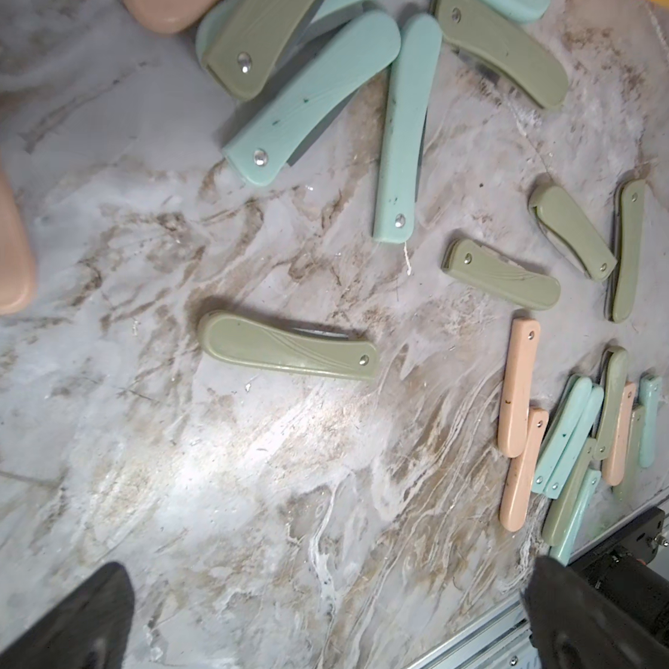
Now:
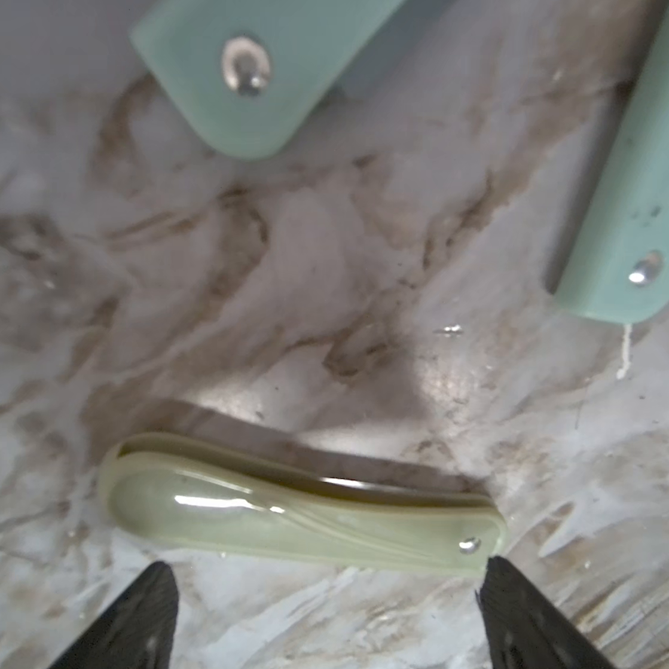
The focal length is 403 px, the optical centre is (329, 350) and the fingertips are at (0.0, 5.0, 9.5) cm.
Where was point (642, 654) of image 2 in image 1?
[472, 450]
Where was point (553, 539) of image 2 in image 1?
[404, 368]
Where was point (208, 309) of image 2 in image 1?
[241, 250]
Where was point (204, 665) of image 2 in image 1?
[236, 479]
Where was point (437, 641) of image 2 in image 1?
[362, 447]
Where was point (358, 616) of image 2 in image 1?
[318, 430]
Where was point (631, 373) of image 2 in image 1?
[413, 272]
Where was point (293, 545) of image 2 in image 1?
[285, 363]
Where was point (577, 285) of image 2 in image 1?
[378, 229]
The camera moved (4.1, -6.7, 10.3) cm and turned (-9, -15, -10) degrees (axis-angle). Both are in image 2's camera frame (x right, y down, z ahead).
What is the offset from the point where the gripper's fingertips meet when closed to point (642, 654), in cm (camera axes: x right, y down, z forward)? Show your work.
In image 1: (472, 450)
Lens distortion: small
With the camera's turn undone = (472, 450) rotated by (9, 15, 10) degrees = (581, 429)
Shift in y = 429 - 654 = -225 px
Pixels from centre = 429 - 350 = 79 px
Depth = (focal length · move down - pixels from centre · move ahead) / shift = (403 · (-6.7) - 79 · 10.3) / (-225) = (-2700.1 - 813.7) / (-225) = -3513.8 / (-225) = 15.6 cm
Right of the camera ≈ 12.2 cm
Down from the camera ≈ 11.0 cm
From the fingertips = (right, down, depth) - fingertips = (12.2, 11.0, 15.6) - (0.0, 5.0, 9.5) = (12.2, 6.0, 6.1) cm
If I closed now, would that point be between the fingertips? no
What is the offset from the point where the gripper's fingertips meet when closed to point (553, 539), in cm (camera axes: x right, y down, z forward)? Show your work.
In image 1: (404, 368)
Lens distortion: small
With the camera's turn undone = (404, 368) rotated by (9, 15, 10) degrees = (523, 327)
Shift in y = 327 - 539 = -212 px
Pixels from centre = 327 - 350 = -23 px
Depth = (focal length · move down - pixels from centre · move ahead) / shift = (403 · (-6.7) - (-23) · 10.3) / (-212) = (-2700.1 - (-236.9)) / (-212) = -2463.2 / (-212) = 11.6 cm
Right of the camera ≈ 6.5 cm
Down from the camera ≈ 5.1 cm
From the fingertips = (right, down, depth) - fingertips = (6.5, 5.1, 11.6) - (0.0, 5.0, 9.5) = (6.5, 0.1, 2.1) cm
If I closed now, would that point be between the fingertips? no
